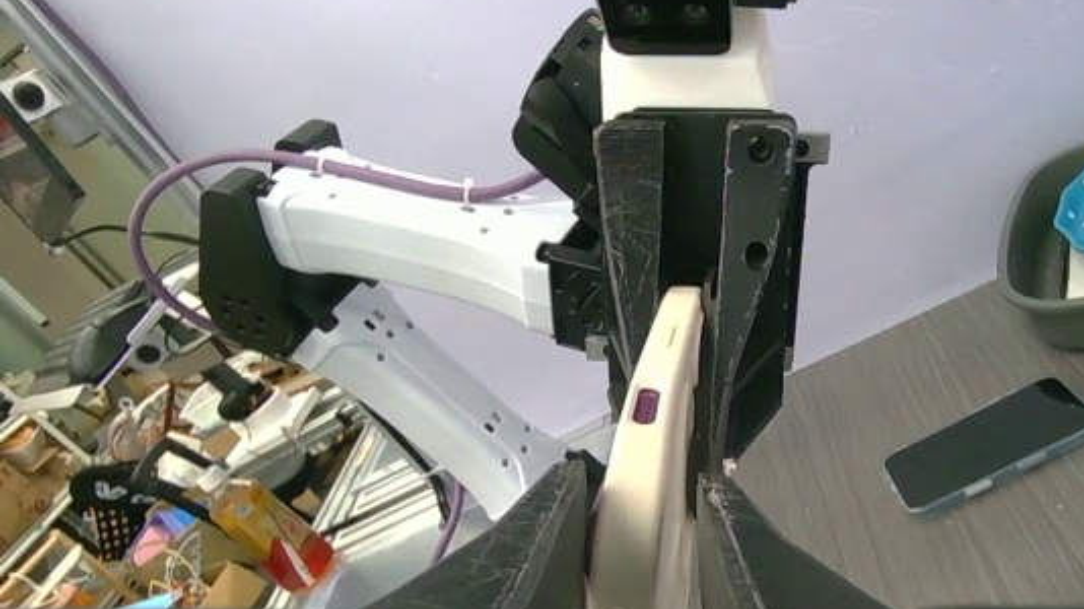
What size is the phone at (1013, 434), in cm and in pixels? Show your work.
Real span ~ 14.7 cm
Opposite edges: (898, 490), (1083, 401)
Span in pixels = sqrt((1083 - 898)**2 + (490 - 401)**2) = 205 px
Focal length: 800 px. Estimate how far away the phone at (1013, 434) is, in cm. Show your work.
Distance from the camera = focal length * real span / span in pixels = 800 * 14.7 / 205 = 57.4 cm
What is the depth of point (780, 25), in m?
0.70
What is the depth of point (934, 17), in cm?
70.0
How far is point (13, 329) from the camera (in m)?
3.76
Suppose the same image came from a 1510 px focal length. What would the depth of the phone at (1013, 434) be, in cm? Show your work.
Distance from the camera = focal length * real span / span in pixels = 1510 * 14.7 / 205 = 108.3 cm
